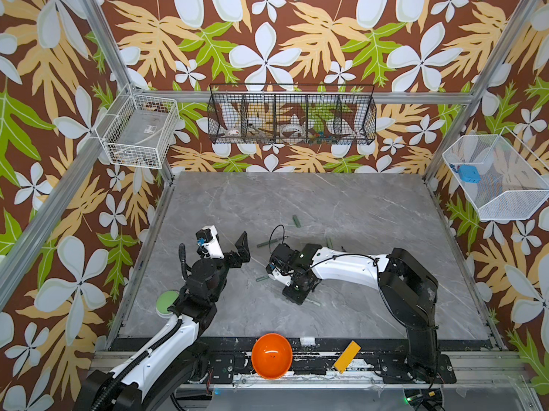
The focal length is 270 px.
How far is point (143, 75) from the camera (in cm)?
90.8
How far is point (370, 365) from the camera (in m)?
0.77
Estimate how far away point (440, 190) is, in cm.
118.8
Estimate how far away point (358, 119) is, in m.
0.99
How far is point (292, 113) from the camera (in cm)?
99.3
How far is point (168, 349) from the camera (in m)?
0.51
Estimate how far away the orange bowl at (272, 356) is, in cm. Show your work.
Endpoints: (256, 340), (287, 371)
True size ≈ 11.4 cm
Size in pixels = √((287 − 256)² + (371 − 340)²) = 44 px
Distance = focal length × true size / size in pixels = 270 × 11.4 / 44 = 70.0 cm
